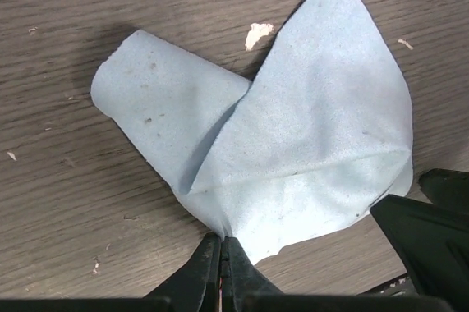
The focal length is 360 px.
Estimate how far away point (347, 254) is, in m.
0.214
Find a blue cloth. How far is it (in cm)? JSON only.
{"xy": [287, 148], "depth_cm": 13.4}
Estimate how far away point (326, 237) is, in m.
0.194
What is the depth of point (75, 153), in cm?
11.1
